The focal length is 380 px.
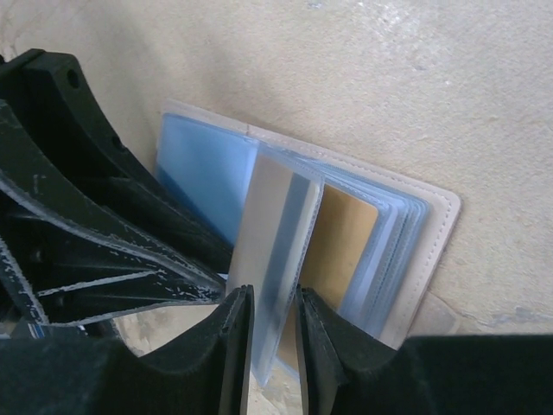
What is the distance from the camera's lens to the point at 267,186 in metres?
0.169

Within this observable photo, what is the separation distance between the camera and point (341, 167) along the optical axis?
16.8 centimetres

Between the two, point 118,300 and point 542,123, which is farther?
point 118,300

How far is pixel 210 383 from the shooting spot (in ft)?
0.225

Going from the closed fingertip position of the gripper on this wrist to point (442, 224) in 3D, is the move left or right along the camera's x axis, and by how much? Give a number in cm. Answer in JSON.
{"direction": "right", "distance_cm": 6.7}

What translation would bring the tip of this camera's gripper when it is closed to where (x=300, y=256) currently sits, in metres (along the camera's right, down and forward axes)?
(0.011, -0.018, 0.004)

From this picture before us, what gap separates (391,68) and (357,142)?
0.106 ft

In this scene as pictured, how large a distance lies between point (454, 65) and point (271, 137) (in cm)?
8.4

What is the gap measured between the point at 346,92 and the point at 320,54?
0.070ft

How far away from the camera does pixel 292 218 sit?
0.155 metres

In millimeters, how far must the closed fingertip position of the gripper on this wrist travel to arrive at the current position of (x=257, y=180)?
58

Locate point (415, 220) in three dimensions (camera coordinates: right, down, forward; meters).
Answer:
(0.055, 0.005, 0.148)

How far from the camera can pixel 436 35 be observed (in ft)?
0.465

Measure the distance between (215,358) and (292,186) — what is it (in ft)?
0.298

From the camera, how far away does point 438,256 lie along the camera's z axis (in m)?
0.150

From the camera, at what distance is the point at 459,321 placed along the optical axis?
14.9cm

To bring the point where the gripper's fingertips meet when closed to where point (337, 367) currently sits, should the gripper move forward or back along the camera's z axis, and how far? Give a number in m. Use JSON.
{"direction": "back", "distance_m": 0.080}

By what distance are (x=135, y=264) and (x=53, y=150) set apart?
0.205 feet

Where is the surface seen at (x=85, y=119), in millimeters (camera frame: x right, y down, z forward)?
(-81, -37, 158)

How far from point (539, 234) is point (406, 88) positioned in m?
0.073

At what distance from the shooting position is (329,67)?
0.165 meters

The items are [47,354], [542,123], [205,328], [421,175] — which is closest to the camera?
[47,354]

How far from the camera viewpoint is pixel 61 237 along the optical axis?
0.491ft

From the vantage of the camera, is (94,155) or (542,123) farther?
(94,155)

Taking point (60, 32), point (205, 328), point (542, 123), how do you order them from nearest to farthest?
point (205, 328) < point (542, 123) < point (60, 32)

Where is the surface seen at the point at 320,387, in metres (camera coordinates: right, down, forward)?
(0.010, 0.042, 0.087)

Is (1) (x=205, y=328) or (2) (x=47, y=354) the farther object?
(1) (x=205, y=328)
